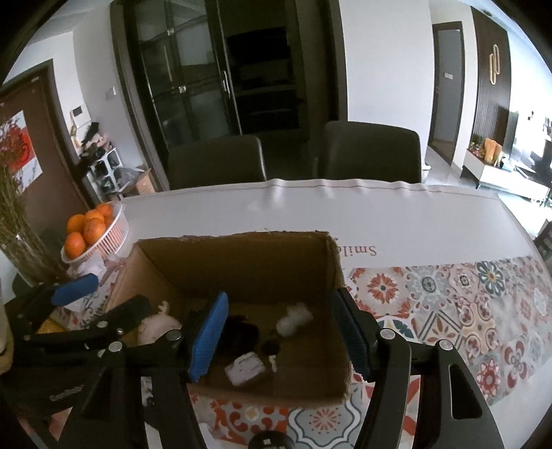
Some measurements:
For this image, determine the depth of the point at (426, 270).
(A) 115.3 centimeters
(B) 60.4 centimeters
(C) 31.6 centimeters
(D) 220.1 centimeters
C

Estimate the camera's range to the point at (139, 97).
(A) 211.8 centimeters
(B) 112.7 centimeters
B

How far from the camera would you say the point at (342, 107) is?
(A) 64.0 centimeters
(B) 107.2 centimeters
B

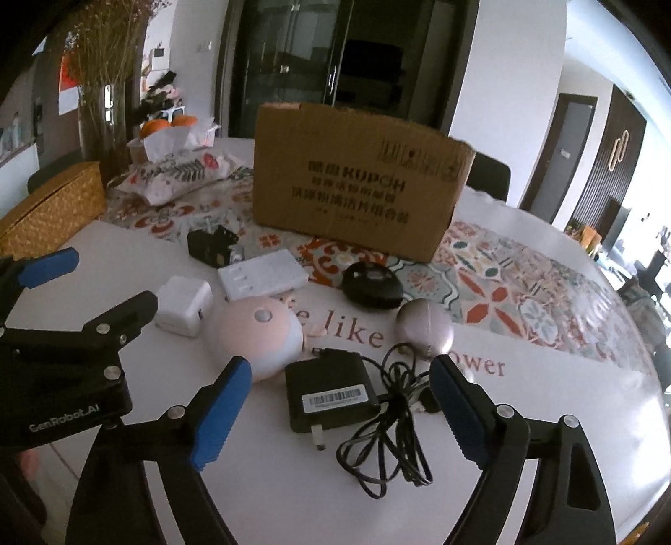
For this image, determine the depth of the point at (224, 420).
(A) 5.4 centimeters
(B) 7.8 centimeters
B

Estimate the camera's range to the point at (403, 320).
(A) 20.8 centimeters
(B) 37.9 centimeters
A

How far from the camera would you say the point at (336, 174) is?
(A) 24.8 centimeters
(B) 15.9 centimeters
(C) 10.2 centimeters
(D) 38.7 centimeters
A

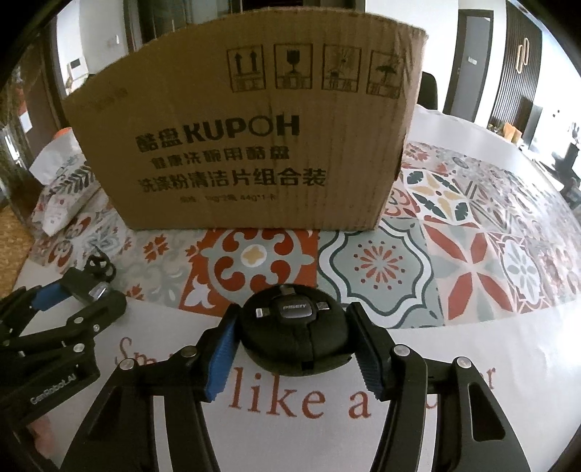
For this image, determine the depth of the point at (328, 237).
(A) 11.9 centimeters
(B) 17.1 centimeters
B

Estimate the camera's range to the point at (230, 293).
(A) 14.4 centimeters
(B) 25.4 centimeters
A

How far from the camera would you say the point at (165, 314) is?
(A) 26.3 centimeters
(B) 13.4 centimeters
B

